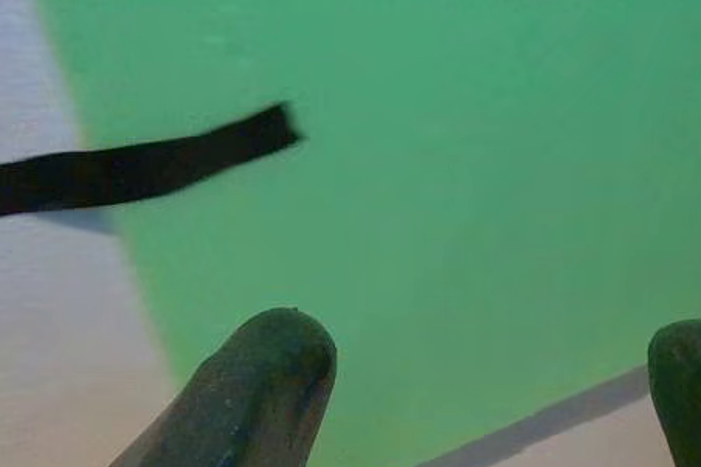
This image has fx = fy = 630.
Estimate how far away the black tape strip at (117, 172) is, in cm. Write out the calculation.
True span ≈ 1.5 cm
Opposite edges: (113, 148), (124, 204)
Span in pixels = √((124 − 113)² + (204 − 148)²) = 57 px
Distance = focal length × true span ÷ span in pixels = 630 × 1.5 ÷ 57 = 16.6 cm
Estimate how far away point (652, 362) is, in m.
0.102
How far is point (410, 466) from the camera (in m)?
0.292
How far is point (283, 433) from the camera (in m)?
0.080
